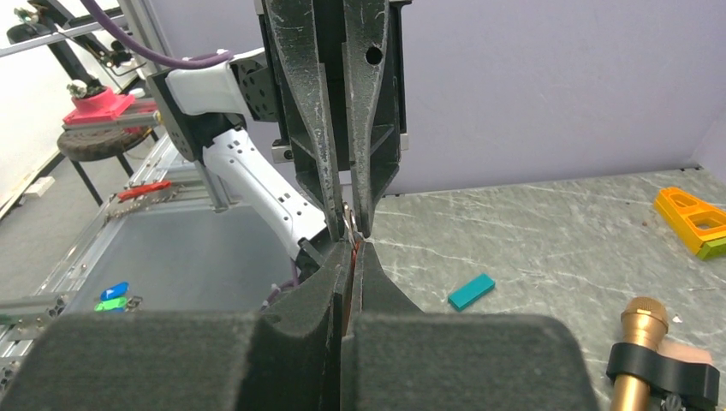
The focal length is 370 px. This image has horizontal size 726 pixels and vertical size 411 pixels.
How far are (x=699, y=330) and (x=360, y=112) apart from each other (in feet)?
1.966

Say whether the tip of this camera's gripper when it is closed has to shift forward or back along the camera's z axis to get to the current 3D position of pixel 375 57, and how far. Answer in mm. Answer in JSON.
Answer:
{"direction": "forward", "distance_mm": 20}

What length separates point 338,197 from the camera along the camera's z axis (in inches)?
5.77

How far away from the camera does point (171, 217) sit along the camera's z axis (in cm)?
77.3

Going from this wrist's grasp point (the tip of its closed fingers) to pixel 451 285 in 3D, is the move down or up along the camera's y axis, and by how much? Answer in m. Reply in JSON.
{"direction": "down", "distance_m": 0.110}

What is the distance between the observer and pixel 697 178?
732 mm

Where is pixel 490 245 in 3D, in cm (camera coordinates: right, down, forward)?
(20.9, 7.2, 64.4)

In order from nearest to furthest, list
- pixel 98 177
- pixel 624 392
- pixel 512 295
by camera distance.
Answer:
1. pixel 624 392
2. pixel 512 295
3. pixel 98 177

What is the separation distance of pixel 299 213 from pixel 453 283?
0.271 metres

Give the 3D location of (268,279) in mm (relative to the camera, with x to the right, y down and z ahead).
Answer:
(-170, 127, 623)

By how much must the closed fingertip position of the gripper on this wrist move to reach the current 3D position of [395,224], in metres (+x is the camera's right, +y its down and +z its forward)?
(0.055, 0.021, 0.556)

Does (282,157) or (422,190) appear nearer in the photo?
(282,157)

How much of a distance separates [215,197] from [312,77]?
670mm

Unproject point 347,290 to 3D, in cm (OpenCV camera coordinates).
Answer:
(-0.6, 2.3, 9.7)

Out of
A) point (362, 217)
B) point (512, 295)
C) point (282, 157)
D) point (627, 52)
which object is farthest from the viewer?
point (627, 52)

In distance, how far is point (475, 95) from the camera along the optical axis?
2.222 ft

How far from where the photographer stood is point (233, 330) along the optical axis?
3.3cm

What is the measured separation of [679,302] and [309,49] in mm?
632

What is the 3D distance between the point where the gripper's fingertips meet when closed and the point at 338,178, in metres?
0.030

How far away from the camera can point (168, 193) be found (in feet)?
2.749

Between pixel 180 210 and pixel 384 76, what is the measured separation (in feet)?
2.416

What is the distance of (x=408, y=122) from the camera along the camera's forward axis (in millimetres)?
705

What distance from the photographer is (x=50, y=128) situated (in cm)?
257.1

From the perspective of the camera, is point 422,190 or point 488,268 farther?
point 422,190

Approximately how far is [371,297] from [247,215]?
0.714m

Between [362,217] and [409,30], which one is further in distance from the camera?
[409,30]

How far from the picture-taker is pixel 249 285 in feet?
2.020
